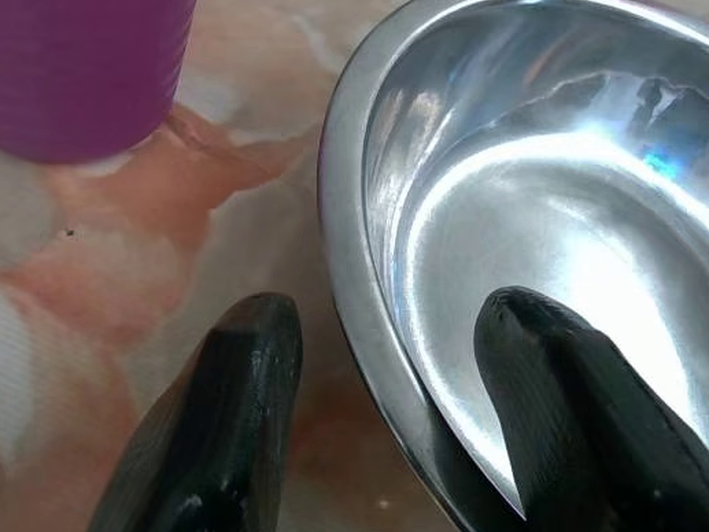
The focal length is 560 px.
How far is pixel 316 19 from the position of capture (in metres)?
0.197

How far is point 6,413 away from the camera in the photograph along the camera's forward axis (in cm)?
11.0

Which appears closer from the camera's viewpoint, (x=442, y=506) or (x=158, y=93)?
(x=442, y=506)

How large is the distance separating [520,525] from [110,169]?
126 millimetres

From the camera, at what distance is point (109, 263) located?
13.2 centimetres

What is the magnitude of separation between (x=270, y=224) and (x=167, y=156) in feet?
0.111

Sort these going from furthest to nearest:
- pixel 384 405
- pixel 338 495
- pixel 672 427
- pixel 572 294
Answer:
1. pixel 572 294
2. pixel 338 495
3. pixel 384 405
4. pixel 672 427

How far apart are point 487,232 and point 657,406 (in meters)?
0.101

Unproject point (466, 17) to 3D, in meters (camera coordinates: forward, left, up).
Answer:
(0.143, -0.029, 0.064)

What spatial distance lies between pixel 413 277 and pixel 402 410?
0.068m

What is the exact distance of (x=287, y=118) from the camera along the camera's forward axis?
169mm

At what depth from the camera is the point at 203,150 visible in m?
0.157

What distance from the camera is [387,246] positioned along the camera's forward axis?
148 mm

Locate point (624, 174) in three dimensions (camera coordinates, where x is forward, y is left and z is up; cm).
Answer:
(18.2, -8.8, 3.0)

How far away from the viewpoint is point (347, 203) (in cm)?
10.7

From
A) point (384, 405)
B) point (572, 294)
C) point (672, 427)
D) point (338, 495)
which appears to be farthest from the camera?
point (572, 294)

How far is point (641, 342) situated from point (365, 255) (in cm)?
11.1

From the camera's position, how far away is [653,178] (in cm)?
18.2

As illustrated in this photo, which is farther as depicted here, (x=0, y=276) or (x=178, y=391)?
(x=0, y=276)

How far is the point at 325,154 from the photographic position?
0.119 meters

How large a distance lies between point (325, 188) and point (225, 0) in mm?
113

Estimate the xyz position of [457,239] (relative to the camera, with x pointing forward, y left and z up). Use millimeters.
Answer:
(159, -29, 7)
